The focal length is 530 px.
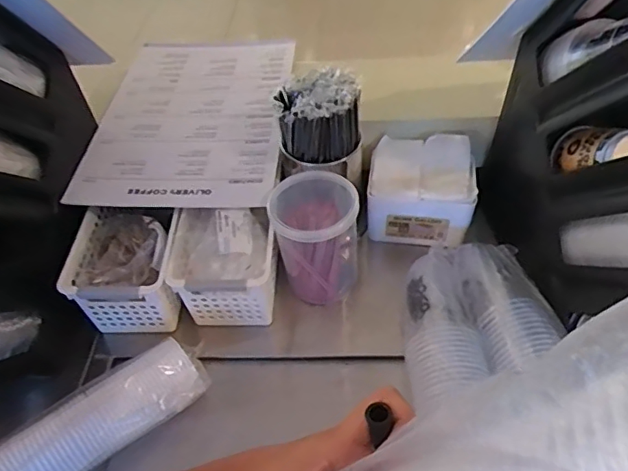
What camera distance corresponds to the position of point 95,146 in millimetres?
765

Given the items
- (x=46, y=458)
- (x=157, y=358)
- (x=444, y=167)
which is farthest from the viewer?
(x=444, y=167)

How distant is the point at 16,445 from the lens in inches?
22.16

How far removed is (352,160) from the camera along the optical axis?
77.7cm

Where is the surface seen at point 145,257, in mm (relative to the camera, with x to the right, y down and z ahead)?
(-222, 29, 699)

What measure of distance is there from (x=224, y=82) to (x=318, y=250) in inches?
13.19

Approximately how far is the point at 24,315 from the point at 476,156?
68.3cm

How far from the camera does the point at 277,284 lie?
799 mm

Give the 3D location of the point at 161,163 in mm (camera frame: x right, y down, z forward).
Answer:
(-223, -106, 776)

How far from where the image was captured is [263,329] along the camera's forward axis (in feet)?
2.52

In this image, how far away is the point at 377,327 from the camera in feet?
2.43

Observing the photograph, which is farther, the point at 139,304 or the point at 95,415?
the point at 139,304

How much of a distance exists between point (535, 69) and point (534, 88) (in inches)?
1.00

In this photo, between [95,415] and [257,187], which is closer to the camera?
[95,415]

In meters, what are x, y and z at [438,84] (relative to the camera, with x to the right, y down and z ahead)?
(0.209, -0.254, 0.888)

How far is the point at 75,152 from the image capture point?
0.72 metres

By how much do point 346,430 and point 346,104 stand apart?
0.48 meters

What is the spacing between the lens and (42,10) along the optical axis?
0.78 metres

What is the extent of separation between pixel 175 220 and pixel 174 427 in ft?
0.88

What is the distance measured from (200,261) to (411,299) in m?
0.29

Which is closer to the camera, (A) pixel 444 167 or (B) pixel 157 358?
(B) pixel 157 358

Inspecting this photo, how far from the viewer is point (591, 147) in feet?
1.98

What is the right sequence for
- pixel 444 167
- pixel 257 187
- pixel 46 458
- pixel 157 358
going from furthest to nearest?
pixel 444 167, pixel 257 187, pixel 157 358, pixel 46 458
